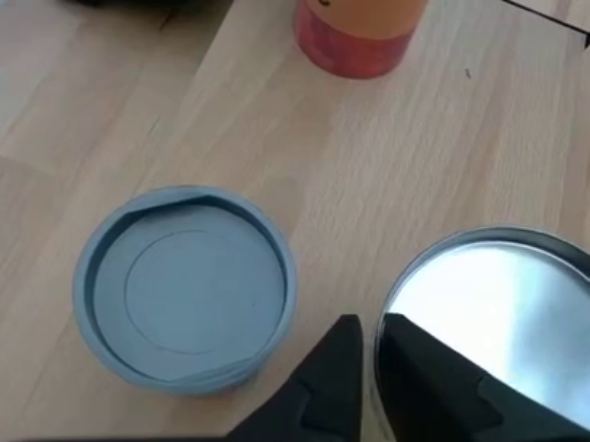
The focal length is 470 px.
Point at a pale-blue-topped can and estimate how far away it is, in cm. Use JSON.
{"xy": [185, 304], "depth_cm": 14.5}
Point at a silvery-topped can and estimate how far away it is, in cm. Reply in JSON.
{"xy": [522, 342], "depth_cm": 11.3}
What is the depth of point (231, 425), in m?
0.18
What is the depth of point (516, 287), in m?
0.12
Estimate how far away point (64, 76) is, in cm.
26.7
